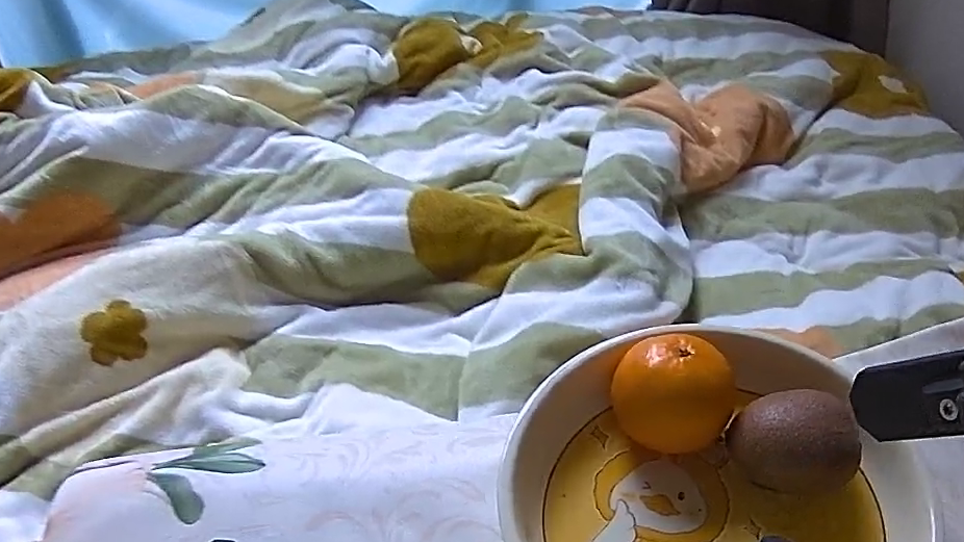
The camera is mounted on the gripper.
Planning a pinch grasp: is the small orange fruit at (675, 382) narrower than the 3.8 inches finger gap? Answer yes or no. Yes
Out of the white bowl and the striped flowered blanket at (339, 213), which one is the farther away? The striped flowered blanket
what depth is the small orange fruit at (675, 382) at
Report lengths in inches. 13.0 inches
